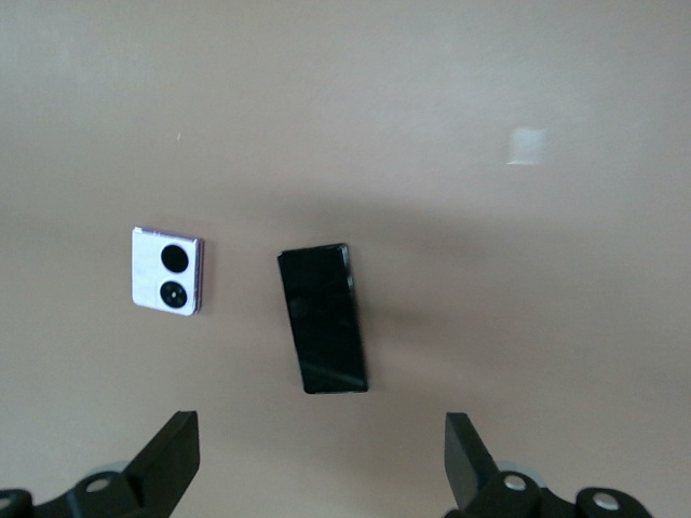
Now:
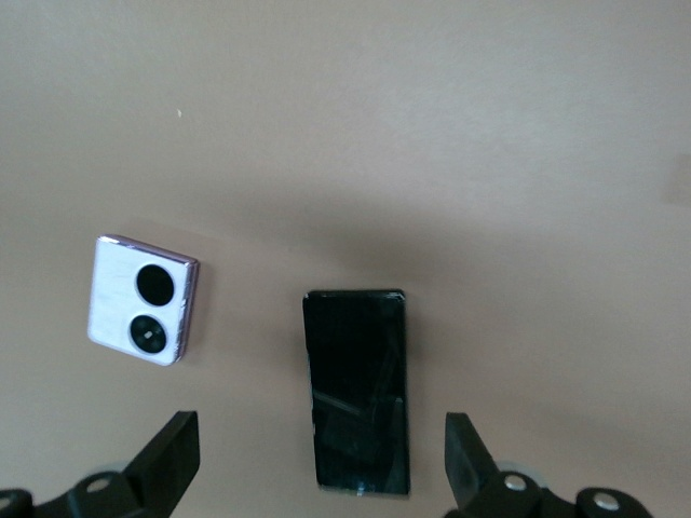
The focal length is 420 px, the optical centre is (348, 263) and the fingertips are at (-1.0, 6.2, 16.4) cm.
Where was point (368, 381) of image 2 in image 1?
[328, 310]
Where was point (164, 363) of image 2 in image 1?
[187, 314]
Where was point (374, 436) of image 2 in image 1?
[337, 349]
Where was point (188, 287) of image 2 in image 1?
[198, 257]
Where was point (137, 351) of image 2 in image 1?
[167, 307]
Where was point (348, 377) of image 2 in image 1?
[314, 308]
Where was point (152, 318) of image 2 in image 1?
[175, 282]
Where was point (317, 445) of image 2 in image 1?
[300, 362]
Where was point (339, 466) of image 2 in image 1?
[317, 375]
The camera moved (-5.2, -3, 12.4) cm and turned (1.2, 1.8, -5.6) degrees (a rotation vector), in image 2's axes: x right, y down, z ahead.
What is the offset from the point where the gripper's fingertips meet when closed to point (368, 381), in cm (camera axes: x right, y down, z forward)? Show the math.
Same point in image 1: (328, 310)
Lens distortion: small
Corrected for the turn = (328, 310) rotated by (-1.2, -1.8, 5.6) degrees = (310, 316)
Parallax in y = 316 - 381 = -65 px
Pixels from centre = 316 - 263 = 53 px
Depth = (focal length · move down - pixels from centre · move ahead) / parallax = (420 · (-3) - 53 · 12.4) / (-65) = (-1260 - 657.2) / (-65) = -1917.2 / (-65) = 29.5 cm
Right of the camera = (x - centre x) · depth / focal length = (368 - 348) · 29.5 / 420 = 1.4 cm
Down from the camera = (y - centre y) · depth / focal length = (381 - 263) · 29.5 / 420 = 8.3 cm
Offset = (right, down, depth) - fingertips = (1.4, 8.3, 29.5) - (-1.0, 6.2, 16.4) = (2.4, 2.1, 13.1) cm
Between the fingers? no
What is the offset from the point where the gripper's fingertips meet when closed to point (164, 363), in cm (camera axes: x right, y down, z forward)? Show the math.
Same point in image 1: (187, 314)
Lens distortion: small
Corrected for the turn = (187, 314) rotated by (-1.2, -1.8, 5.6) degrees = (167, 307)
Parallax in y = 307 - 363 = -56 px
Pixels from centre = 307 - 263 = 44 px
Depth = (focal length · move down - pixels from centre · move ahead) / parallax = (420 · (-3) - 44 · 12.4) / (-56) = (-1260 - 545.6) / (-56) = -1805.6 / (-56) = 32.2 cm
Right of the camera = (x - centre x) · depth / focal length = (164 - 348) · 32.2 / 420 = -14.1 cm
Down from the camera = (y - centre y) · depth / focal length = (363 - 263) · 32.2 / 420 = 7.7 cm
Offset = (right, down, depth) - fingertips = (-14.1, 7.7, 32.2) - (-1.0, 6.2, 16.4) = (-13.1, 1.5, 15.8) cm
Between the fingers? no
